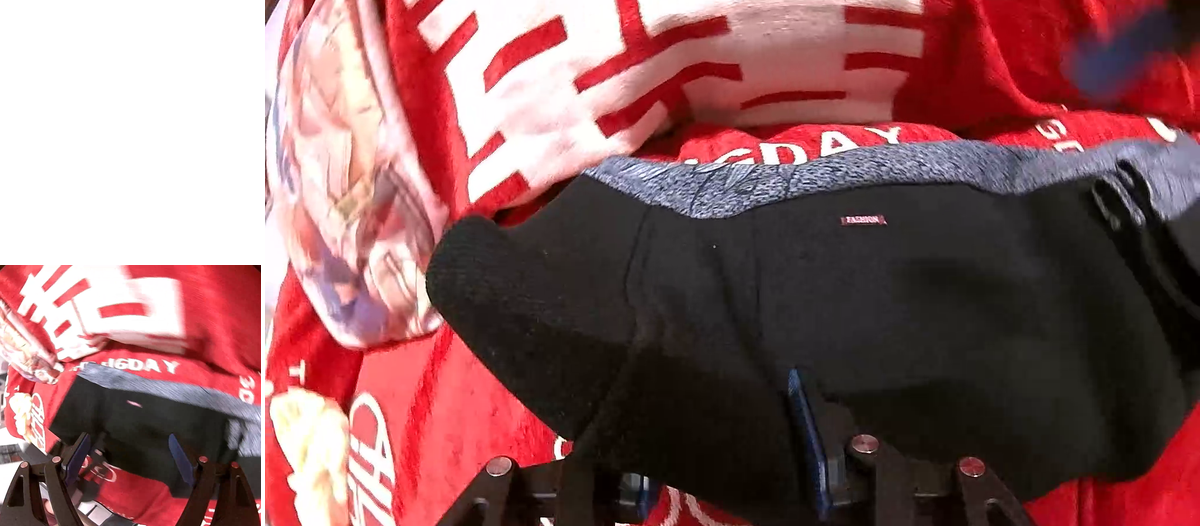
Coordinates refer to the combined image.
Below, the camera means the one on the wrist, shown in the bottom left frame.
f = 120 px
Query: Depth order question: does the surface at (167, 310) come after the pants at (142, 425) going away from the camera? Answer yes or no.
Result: No.
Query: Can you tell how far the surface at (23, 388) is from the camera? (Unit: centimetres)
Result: 50.7
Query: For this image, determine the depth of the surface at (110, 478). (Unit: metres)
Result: 0.250
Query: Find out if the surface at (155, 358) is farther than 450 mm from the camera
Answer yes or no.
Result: No.
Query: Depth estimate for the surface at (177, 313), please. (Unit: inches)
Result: 4.8
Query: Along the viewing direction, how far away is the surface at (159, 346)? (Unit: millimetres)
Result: 223
